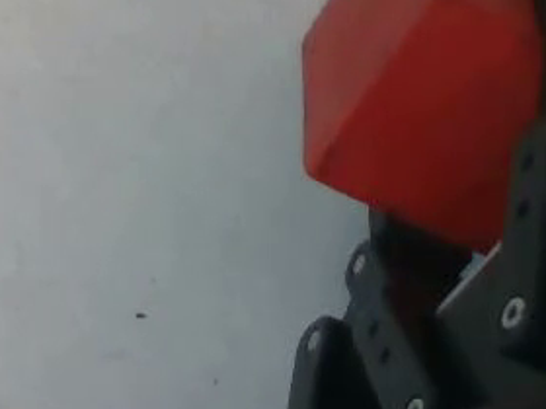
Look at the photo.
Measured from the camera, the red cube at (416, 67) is 21.3 cm away.
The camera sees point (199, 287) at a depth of 31.9 cm.
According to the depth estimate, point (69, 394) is 34.7 cm from the camera.
